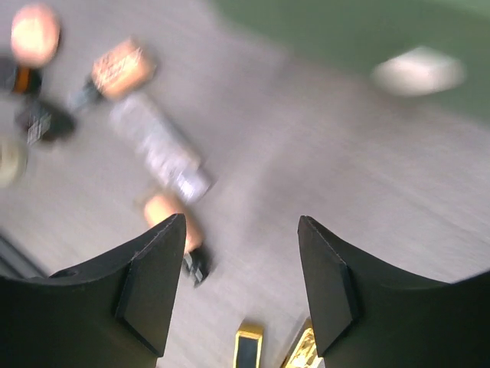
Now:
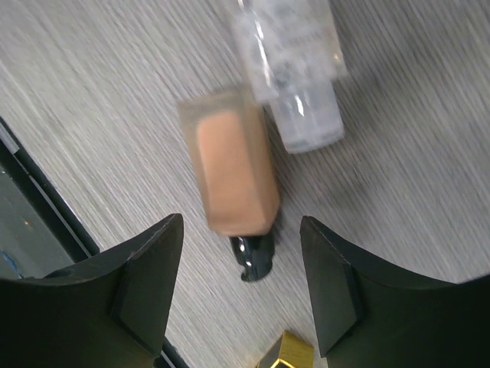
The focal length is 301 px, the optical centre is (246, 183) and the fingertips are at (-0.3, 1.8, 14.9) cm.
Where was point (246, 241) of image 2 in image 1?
[189, 255]
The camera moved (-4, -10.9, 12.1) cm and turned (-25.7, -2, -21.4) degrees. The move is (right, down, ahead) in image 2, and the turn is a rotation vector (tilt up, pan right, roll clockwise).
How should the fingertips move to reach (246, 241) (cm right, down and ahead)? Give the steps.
Match in image 1: (189, 255)
Lens distortion: small
Corrected for the turn = (189, 255) rotated by (25.7, 2, 21.4) degrees = (202, 97)
Disparity in y = 97 - 241 = -144 px
Pixels from centre = 97 - 183 = -86 px
Depth = (focal length * move down - pixels from centre * move ahead) / disparity = (301 * (-10.9) - (-86) * 12.1) / (-144) = (-3280.9 - (-1040.6)) / (-144) = -2240.3 / (-144) = 15.6 cm
Right of the camera = (x - centre x) * depth / focal length = (246 - 246) * 15.6 / 301 = 0.0 cm
Down from the camera = (y - centre y) * depth / focal length = (241 - 183) * 15.6 / 301 = 3.0 cm
Offset = (right, down, depth) - fingertips = (0.0, 3.0, 15.6) - (-0.3, 1.8, 14.9) = (0.3, 1.2, 0.7) cm
Would closing now pinch that exact spot? maybe
